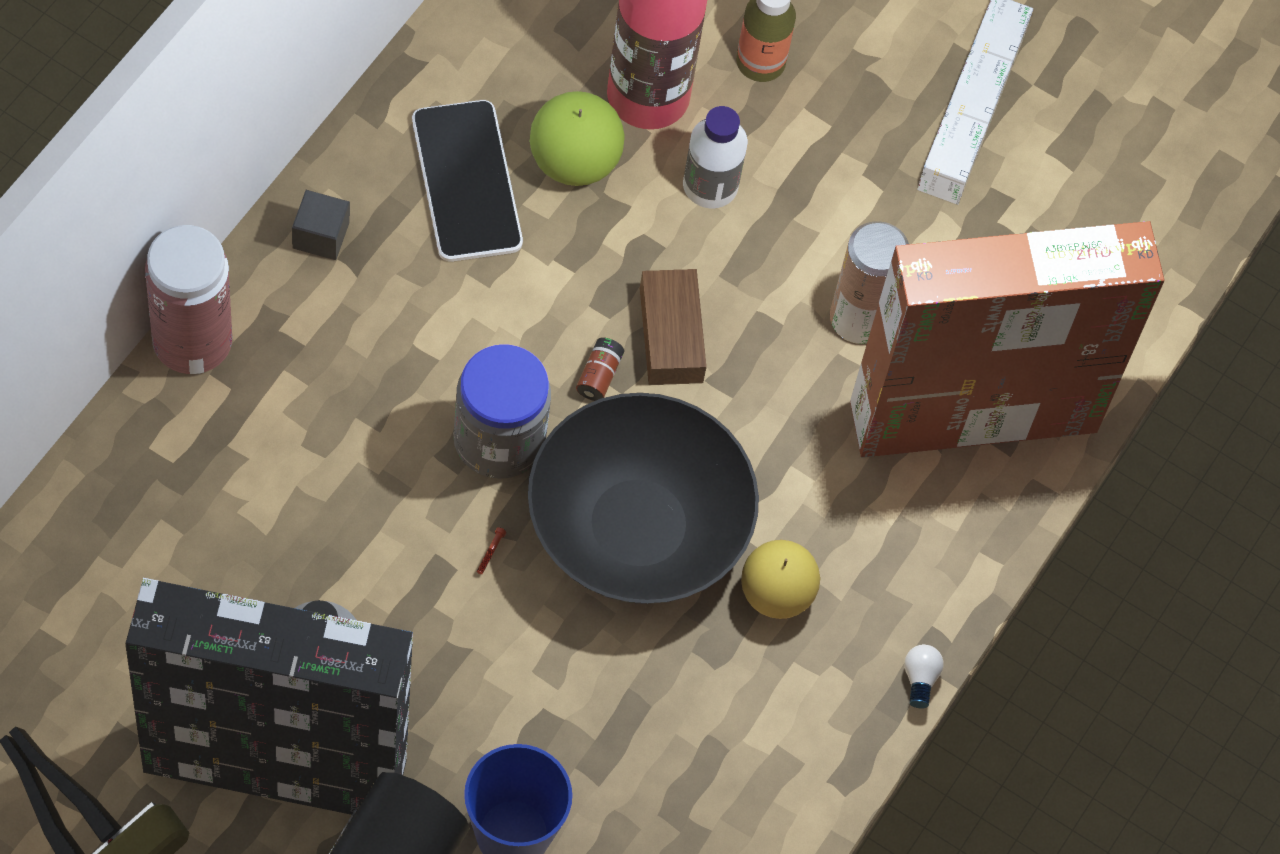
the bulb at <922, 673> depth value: 2.96 m.
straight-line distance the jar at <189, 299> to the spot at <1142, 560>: 1.38 m.
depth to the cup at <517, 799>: 2.91 m.
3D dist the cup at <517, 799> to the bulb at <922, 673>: 0.35 m.
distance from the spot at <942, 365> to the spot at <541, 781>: 0.48 m.
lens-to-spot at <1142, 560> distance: 3.92 m.
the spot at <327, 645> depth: 2.66 m.
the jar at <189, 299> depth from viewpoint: 2.94 m.
